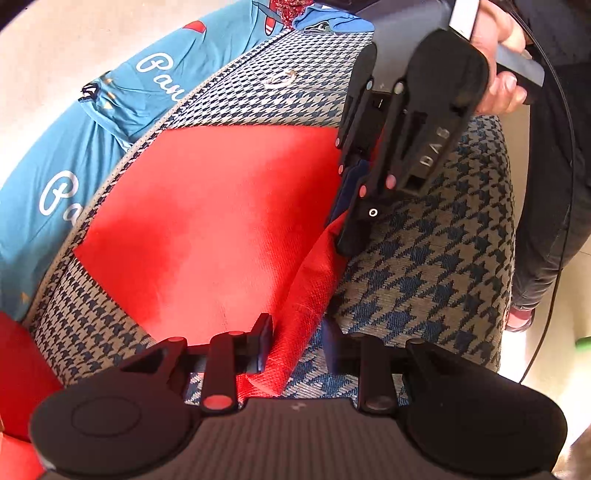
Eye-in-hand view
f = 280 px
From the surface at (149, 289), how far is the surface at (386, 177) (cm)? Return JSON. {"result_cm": 20.7}
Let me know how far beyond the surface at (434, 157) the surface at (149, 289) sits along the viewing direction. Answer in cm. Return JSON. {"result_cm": 11.1}
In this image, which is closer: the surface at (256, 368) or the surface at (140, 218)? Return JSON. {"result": "surface at (256, 368)"}
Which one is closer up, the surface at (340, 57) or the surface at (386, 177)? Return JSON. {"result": "surface at (386, 177)"}
